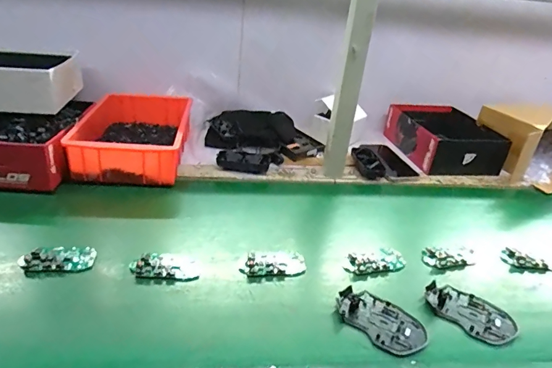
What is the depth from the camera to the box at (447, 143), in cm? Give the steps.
Edge pixels: (386, 138), (511, 141)
Physical size across the line of sight ≈ 30.9 cm
Apparent size = √((511 - 386)² + (141 - 138)²) = 125 px
Focal length ≈ 390 px
Distance = focal length · physical size / apparent size = 390 · 30.9 / 125 = 96.4 cm
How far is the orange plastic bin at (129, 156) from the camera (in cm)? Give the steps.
Edge pixels: (61, 139), (186, 139)
Physical size across the line of sight ≈ 27.0 cm
Apparent size = 186 - 61 = 125 px
Distance = focal length · physical size / apparent size = 390 · 27.0 / 125 = 84.2 cm
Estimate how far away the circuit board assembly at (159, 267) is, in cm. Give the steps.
Edge pixels: (129, 264), (199, 270)
Physical size across the line of sight ≈ 10.2 cm
Apparent size = √((199 - 129)² + (270 - 264)²) = 70 px
Distance = focal length · physical size / apparent size = 390 · 10.2 / 70 = 56.8 cm
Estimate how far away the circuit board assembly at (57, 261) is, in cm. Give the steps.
Edge pixels: (17, 260), (95, 259)
Physical size across the line of sight ≈ 11.0 cm
Apparent size = √((95 - 17)² + (260 - 259)²) = 78 px
Distance = focal length · physical size / apparent size = 390 · 11.0 / 78 = 55.0 cm
